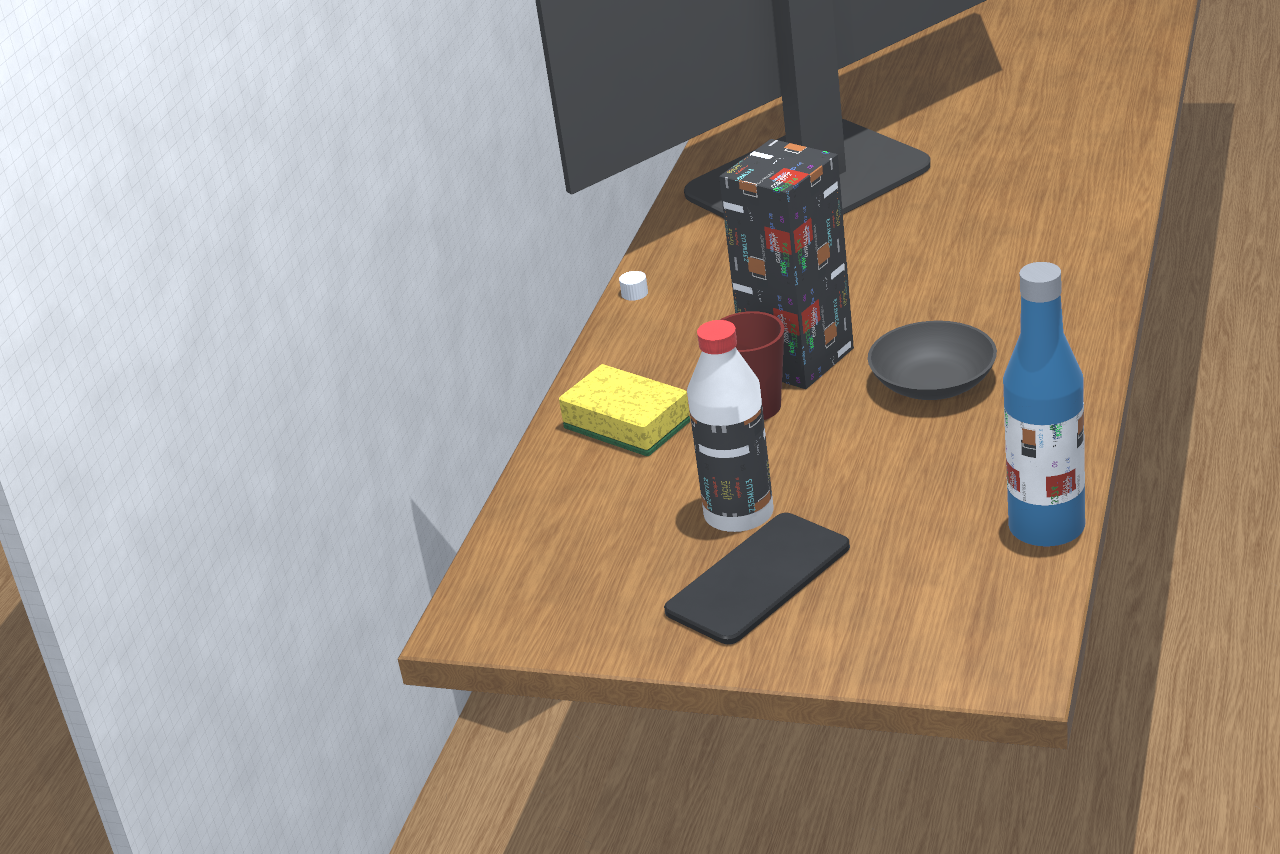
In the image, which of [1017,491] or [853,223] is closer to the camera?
[1017,491]

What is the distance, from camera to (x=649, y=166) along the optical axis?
323.1cm

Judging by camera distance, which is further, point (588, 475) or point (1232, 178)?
point (1232, 178)

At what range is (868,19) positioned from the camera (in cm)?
220.4

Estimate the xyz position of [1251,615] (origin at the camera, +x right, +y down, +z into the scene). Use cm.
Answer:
(73.4, 22.6, 259.0)

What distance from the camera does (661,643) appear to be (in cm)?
165.0

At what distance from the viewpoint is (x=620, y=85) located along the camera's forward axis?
2.036 metres

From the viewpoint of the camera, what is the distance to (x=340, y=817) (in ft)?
7.570

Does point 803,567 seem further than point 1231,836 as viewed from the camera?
No

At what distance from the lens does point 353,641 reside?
91.11 inches

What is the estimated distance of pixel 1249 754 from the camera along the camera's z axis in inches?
94.37

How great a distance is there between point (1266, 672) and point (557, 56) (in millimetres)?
1145

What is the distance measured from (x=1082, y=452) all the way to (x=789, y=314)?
327mm

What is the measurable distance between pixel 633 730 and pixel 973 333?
83.9 centimetres

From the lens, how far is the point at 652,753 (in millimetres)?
2520

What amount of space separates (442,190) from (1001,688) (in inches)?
44.83

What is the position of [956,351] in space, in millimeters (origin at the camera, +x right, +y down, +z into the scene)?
(282, -67, 1921)
